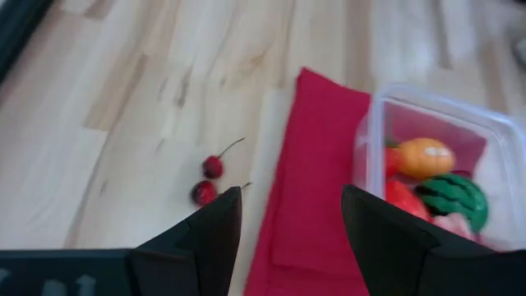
How far does the hand have to reach forward to get level with the small dark red cherry at (203, 193)? Answer in millimetres. Reply in plain English. -> About 100 mm.
What's the z-distance of the stem at (242, 139) from the camera? Answer in millimetres. Reply in plain English. -> It's 265 mm away.
distance left right from fingers to the stem at (242, 139)? Answer in millimetres. Reply in plain English. -> 34 mm to the left, approximately.
Say whether the arm needs to shift left or right to align with the small dark red cherry at (203, 193). Reply in plain English. -> Left, judging by the image.
